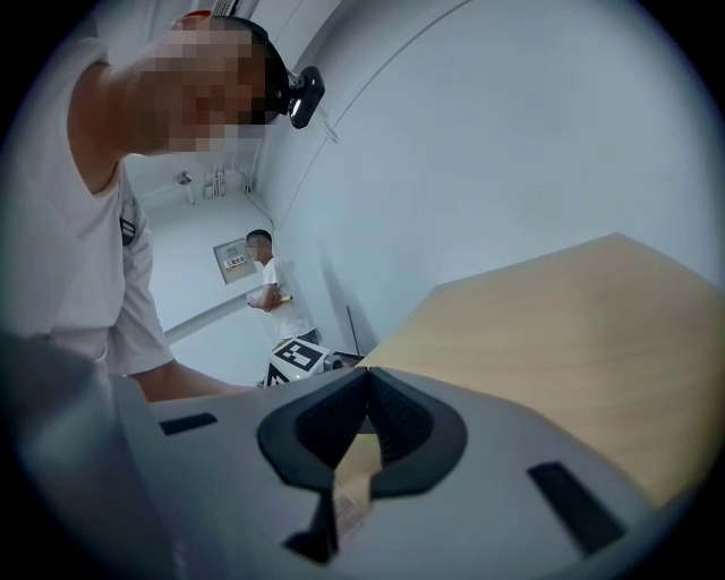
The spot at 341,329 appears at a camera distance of 2.06 metres.
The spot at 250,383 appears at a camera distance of 1.88 metres.
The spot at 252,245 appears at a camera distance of 1.15 metres.
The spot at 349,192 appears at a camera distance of 1.14 metres.
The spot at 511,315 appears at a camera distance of 0.38 metres.
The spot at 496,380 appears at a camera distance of 0.24 metres.
